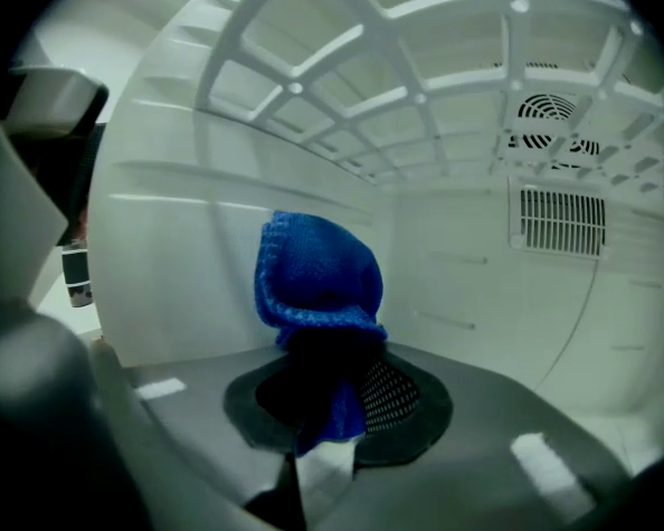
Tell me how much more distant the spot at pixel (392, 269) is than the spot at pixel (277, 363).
9.6cm.
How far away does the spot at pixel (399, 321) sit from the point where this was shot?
16.7cm.
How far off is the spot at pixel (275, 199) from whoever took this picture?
8.3cm.
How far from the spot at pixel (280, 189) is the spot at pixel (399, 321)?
16.4cm.
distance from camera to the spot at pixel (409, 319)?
16.0cm.
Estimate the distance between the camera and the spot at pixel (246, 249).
7.6cm.
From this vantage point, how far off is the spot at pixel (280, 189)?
8.3cm.
